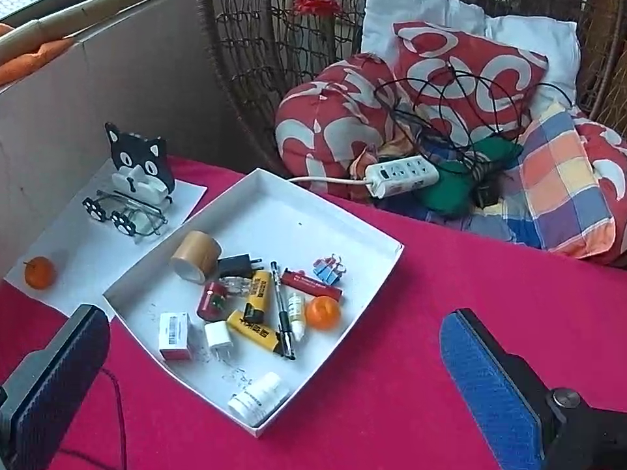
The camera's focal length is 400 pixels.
When adding a border on one side to centre the cat-shaped stand seen at <139, 165>, which side gets the border, left or right? -> Left
If you cut the photo vertically between the red lighter and the tape roll, would the tape roll be on the right-hand piece? -> No
With y pointing up, when moving the mouse from the red lighter to the white bottle seen at <258, 396>, is the vertical offset positive or negative? -> Negative
If a card slides sideways across the lens and the red lighter is still visible after the tape roll is hidden, which side did the card come from, right or left? -> Left
